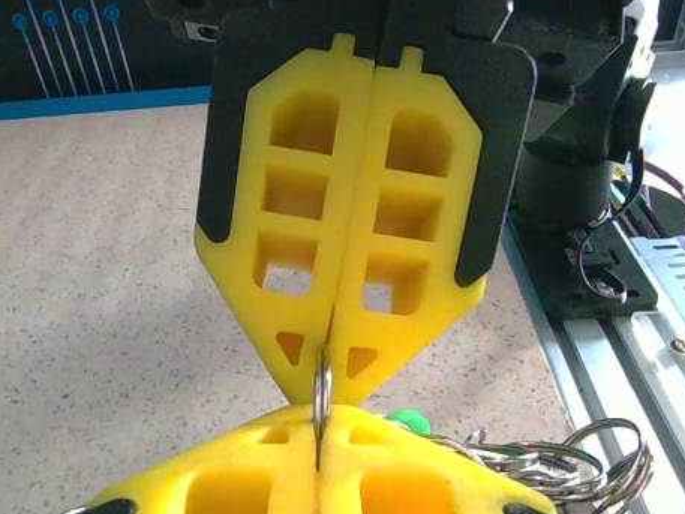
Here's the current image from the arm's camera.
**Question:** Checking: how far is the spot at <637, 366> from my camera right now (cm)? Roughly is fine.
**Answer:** Maybe 35 cm.

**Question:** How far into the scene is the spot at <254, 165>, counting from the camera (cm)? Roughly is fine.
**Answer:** 9 cm, roughly.

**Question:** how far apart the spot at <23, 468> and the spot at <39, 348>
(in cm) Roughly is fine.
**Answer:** 9 cm

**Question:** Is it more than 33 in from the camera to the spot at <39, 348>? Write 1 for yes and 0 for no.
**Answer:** 0

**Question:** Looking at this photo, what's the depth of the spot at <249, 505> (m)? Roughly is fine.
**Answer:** Its depth is about 0.07 m.

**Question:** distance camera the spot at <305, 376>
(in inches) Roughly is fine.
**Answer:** The spot at <305, 376> sits about 4 in away.

